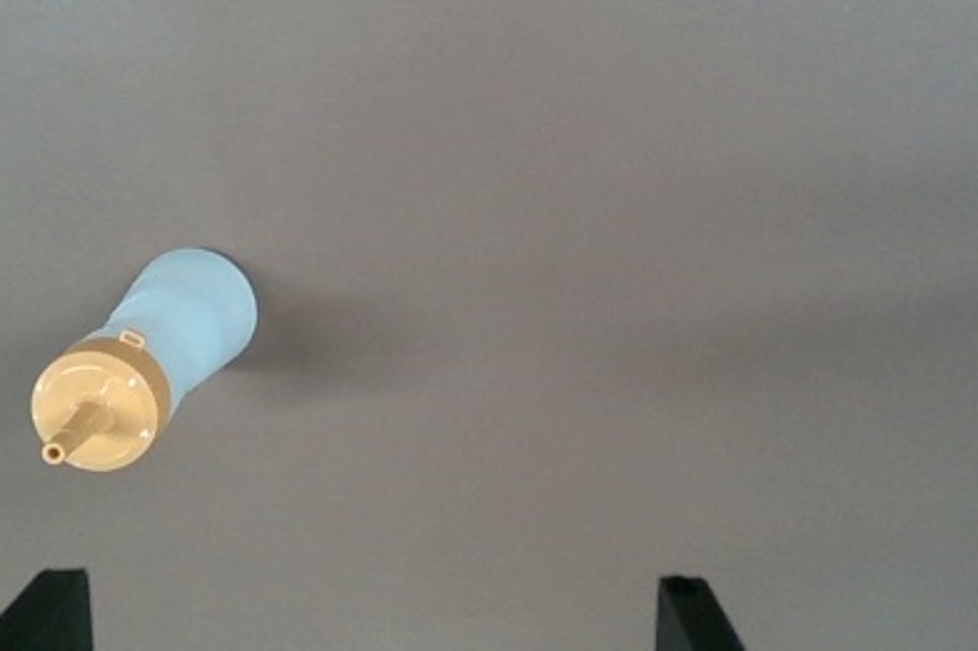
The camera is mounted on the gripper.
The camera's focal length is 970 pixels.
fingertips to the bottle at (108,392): 26.3 centimetres
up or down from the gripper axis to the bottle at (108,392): down
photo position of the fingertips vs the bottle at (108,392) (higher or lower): lower
